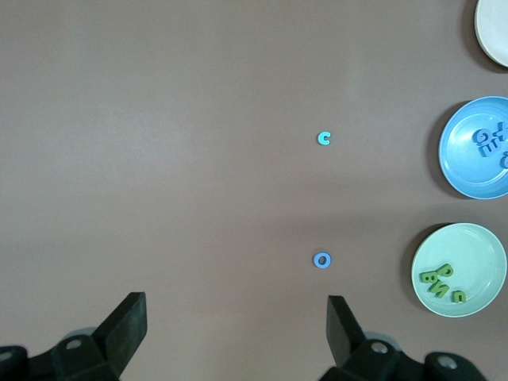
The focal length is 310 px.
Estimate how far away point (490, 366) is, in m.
0.68
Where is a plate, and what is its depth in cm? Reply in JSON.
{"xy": [468, 248], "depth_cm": 63.6}
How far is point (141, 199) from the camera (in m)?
0.59
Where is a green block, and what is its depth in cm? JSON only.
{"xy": [440, 289], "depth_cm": 64.0}
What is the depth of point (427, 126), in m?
0.61
